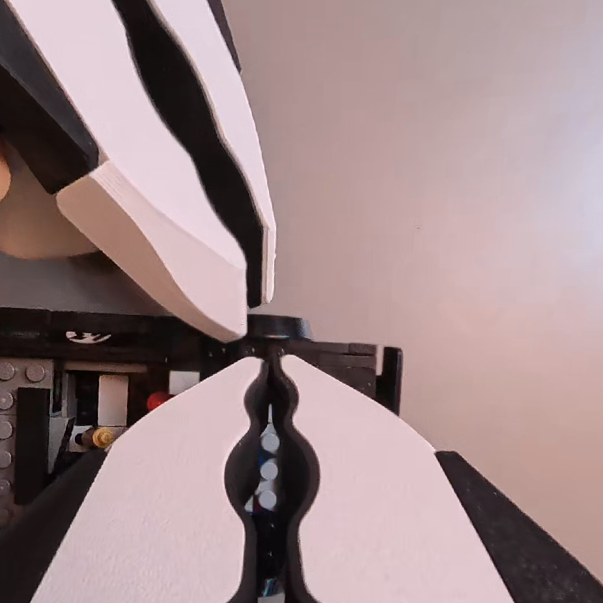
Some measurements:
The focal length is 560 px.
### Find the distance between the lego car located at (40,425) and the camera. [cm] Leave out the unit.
14.3

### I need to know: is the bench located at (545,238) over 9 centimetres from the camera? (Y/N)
Y

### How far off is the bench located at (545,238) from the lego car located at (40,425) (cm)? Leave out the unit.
16.4

